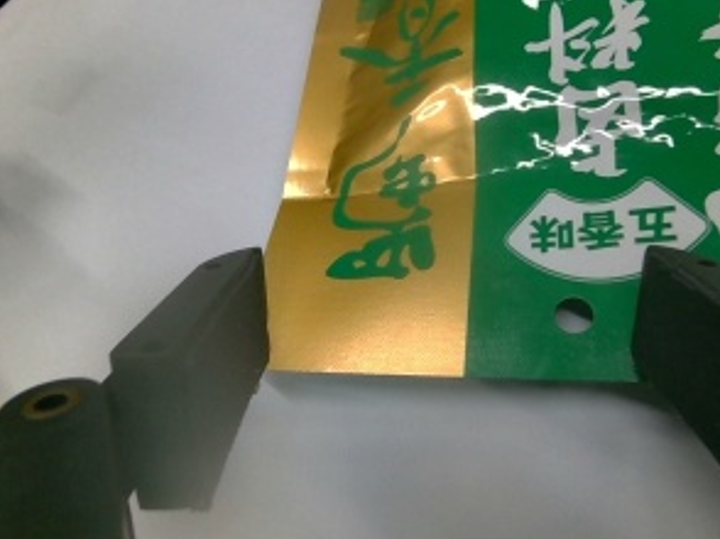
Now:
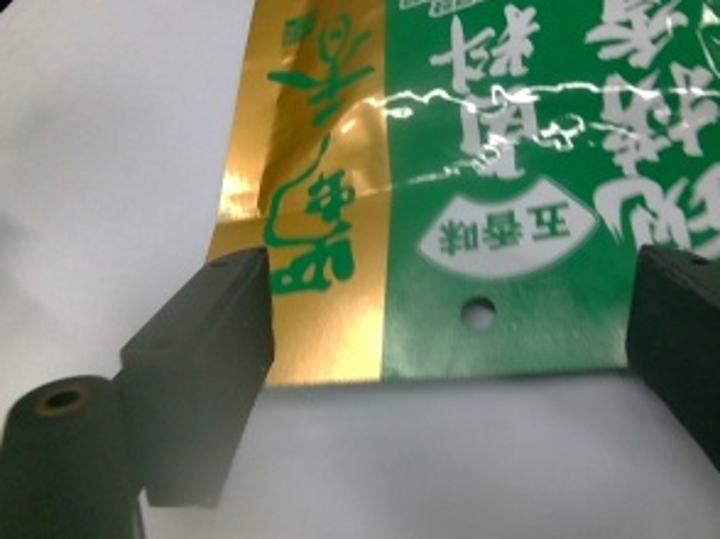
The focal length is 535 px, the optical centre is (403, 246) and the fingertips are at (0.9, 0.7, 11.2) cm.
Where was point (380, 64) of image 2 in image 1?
[469, 48]
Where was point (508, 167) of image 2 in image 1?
[607, 165]
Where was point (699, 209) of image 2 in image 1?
out of view
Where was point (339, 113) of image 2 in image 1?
[420, 96]
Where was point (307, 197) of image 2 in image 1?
[382, 180]
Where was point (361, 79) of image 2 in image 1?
[446, 62]
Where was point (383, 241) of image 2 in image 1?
[467, 232]
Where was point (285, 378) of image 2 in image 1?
[349, 368]
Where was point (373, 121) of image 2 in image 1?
[459, 107]
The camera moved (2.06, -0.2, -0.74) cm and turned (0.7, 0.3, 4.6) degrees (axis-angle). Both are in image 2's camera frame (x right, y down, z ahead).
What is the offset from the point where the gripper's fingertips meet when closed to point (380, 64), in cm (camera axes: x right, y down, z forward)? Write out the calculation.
Match in image 1: (469, 48)
Lens distortion: small
Without the rotation = (469, 48) rotated by (-0.7, -0.3, -4.6) degrees = (450, 51)
Shift in x = 450 − 380 = 70 px
Pixels from centre = 450 − 403 = 47 px
Depth = (focal length × move right − pixels from centre × move ahead) ÷ shift = (535 × 2.06 − 47 × (-0.74)) ÷ 70 = (1102.1 − (-34.78)) ÷ 70 = 1136.88 ÷ 70 = 16.2 cm
Right of the camera = (x − centre x) × depth ÷ focal length = (380 − 403) × 16.2 ÷ 535 = -0.7 cm
Down from the camera = (y − centre y) × depth ÷ focal length = (64 − 246) × 16.2 ÷ 535 = -5.5 cm
Offset = (right, down, depth) − fingertips = (-0.7, -5.5, 16.2) − (0.9, 0.7, 11.2) = (-1.6, -6.2, 5.0) cm
Between the fingers? no
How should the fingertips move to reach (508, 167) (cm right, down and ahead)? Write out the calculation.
Match in image 1: (607, 165)
Lens distortion: small
Without the rotation = (607, 165) rotated by (-0.7, -0.3, -4.6) degrees = (597, 156)
Shift in x = 597 − 508 = 89 px
Pixels from centre = 597 − 403 = 194 px
Depth = (focal length × move right − pixels from centre × move ahead) ÷ shift = (535 × 2.06 − 194 × (-0.74)) ÷ 89 = (1102.1 − (-143.56)) ÷ 89 = 1245.66 ÷ 89 = 14.0 cm
Right of the camera = (x − centre x) × depth ÷ focal length = (508 − 403) × 14.0 ÷ 535 = 2.7 cm
Down from the camera = (y − centre y) × depth ÷ focal length = (167 − 246) × 14.0 ÷ 535 = -2.1 cm
Offset = (right, down, depth) − fingertips = (2.7, -2.1, 14.0) − (0.9, 0.7, 11.2) = (1.8, -2.8, 2.8) cm
Between the fingers? no
